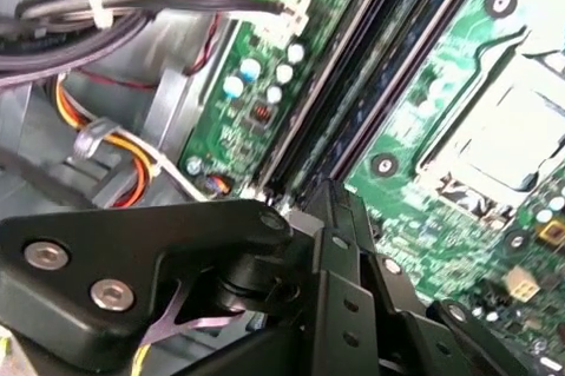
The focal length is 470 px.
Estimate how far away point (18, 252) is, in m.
0.072
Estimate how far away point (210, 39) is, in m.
0.188
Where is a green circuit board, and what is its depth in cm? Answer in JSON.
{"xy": [237, 129], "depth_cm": 20.2}
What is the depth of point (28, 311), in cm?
6.9
